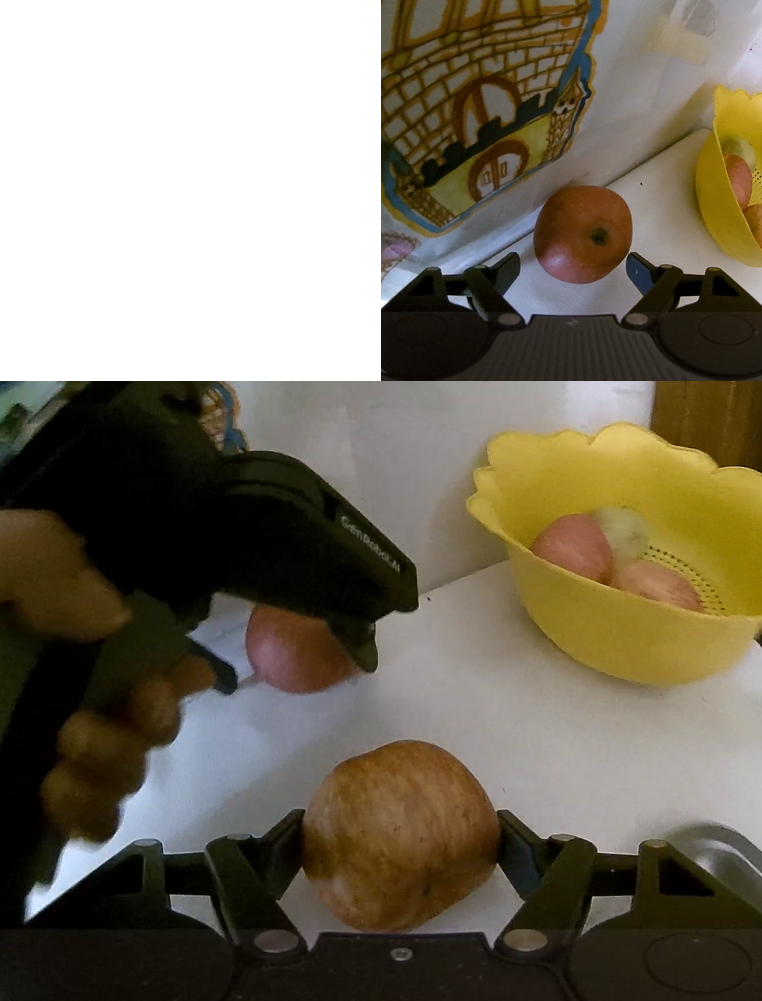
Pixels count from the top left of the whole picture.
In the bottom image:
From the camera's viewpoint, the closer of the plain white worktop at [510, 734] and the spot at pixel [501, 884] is the spot at pixel [501, 884].
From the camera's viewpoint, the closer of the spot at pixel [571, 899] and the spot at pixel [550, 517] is the spot at pixel [571, 899].
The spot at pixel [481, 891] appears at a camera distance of 15.4 cm.
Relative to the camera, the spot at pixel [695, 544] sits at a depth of 22.6 cm.
